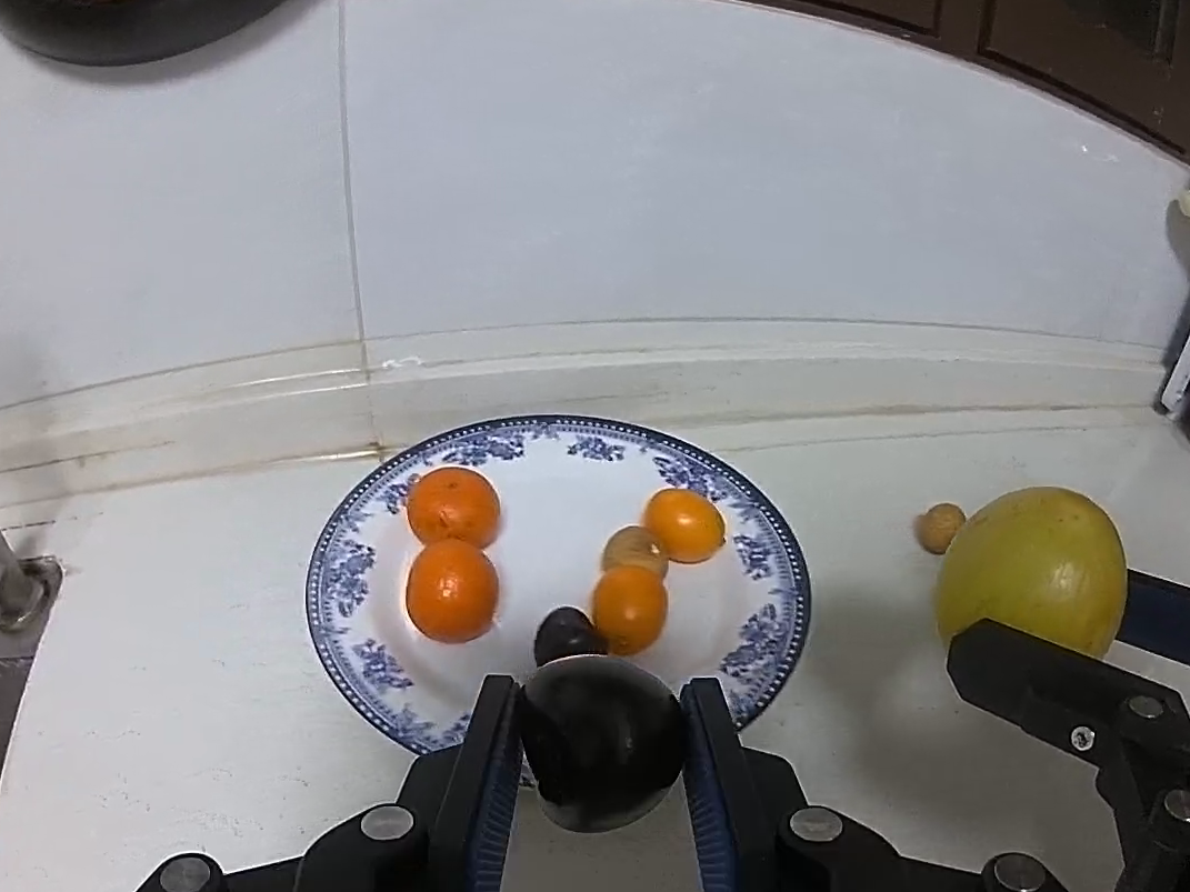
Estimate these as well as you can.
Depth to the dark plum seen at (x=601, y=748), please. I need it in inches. 4
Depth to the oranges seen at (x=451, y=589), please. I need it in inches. 10
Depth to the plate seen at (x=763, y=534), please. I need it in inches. 12
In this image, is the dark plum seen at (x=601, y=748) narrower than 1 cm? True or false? False
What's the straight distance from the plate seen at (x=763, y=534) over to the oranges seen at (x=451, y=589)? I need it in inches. 6
